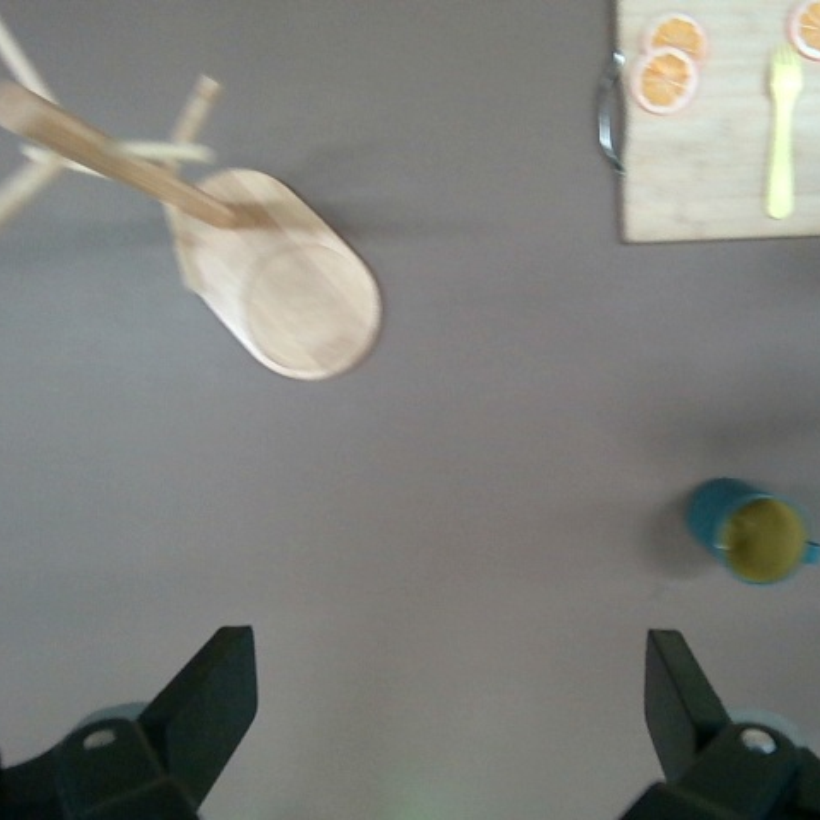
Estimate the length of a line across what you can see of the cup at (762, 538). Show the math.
Real size ≈ 11.7 cm
Endpoints: (704, 483), (796, 569)
Apparent size = √((796 - 704)² + (569 - 483)²) = 126 px
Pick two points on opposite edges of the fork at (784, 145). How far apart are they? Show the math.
Real size ≈ 15.8 cm
Endpoints: (782, 218), (787, 45)
Apparent size = √((787 - 782)² + (218 - 45)²) = 173 px
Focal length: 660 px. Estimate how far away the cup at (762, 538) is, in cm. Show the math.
Distance = focal length × real size / apparent size = 660 × 11.7 / 126 = 61.3 cm
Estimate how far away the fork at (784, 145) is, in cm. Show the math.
Distance = focal length × real size / apparent size = 660 × 15.8 / 173 = 60.3 cm
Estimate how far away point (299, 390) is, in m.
0.65
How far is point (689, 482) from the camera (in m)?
0.67
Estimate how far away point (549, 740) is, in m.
0.69
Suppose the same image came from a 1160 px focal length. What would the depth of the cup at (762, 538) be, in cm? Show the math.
Distance = focal length × real size / apparent size = 1160 × 11.7 / 126 = 107.7 cm
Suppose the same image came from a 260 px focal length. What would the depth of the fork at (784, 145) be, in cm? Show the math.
Distance = focal length × real size / apparent size = 260 × 15.8 / 173 = 23.7 cm
